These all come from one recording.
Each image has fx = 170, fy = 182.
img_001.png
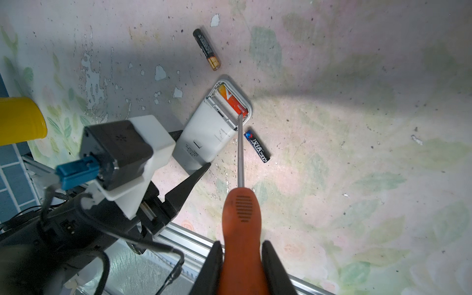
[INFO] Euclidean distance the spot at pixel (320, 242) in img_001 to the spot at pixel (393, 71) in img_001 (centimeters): 19
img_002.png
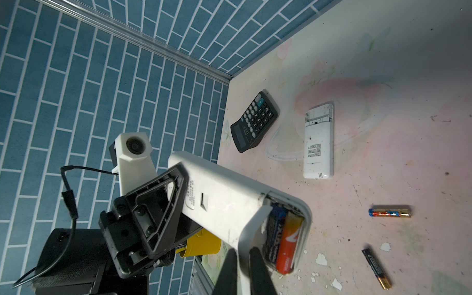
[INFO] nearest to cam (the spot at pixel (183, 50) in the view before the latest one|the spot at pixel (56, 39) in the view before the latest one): spot at pixel (183, 50) in the view before the latest one
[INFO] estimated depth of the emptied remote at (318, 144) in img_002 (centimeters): 31
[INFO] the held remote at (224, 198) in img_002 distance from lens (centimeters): 12
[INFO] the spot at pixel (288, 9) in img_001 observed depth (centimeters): 16
